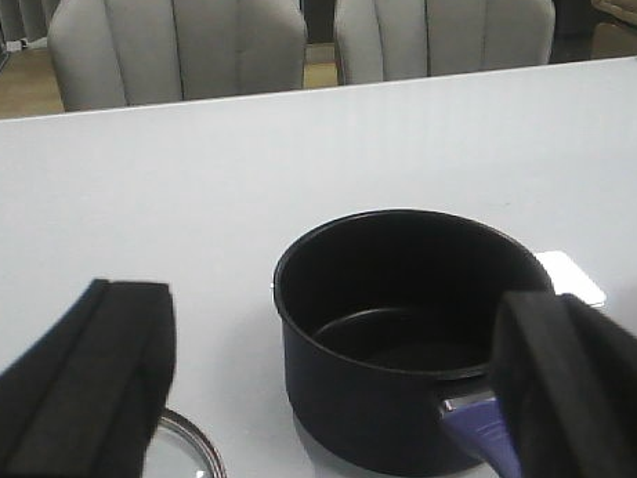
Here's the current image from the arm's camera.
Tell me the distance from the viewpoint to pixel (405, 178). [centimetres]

72.4cm

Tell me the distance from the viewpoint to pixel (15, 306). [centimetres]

55.8cm

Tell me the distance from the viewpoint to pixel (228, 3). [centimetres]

133.3cm

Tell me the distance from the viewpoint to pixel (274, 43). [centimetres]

132.3cm

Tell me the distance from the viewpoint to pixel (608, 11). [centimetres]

188.7cm

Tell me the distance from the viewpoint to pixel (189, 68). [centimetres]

139.2cm

